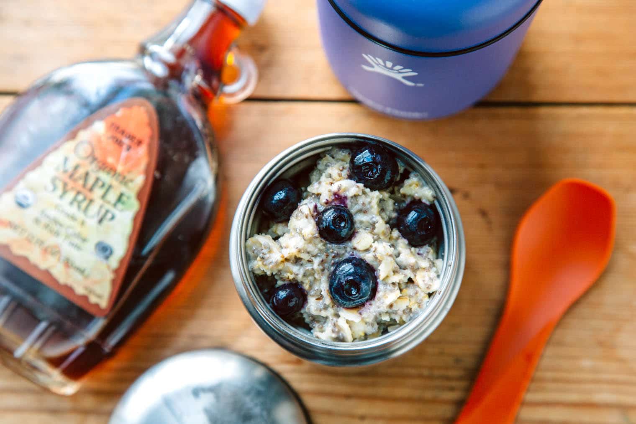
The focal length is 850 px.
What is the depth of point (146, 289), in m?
0.347
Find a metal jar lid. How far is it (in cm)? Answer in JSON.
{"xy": [210, 393], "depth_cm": 35.4}
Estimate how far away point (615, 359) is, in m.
0.358
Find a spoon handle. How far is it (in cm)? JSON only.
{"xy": [506, 370], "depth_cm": 34.7}
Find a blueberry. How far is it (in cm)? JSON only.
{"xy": [352, 283], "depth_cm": 27.9}
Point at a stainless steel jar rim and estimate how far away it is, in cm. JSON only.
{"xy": [346, 349], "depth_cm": 27.8}
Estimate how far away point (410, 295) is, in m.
0.288
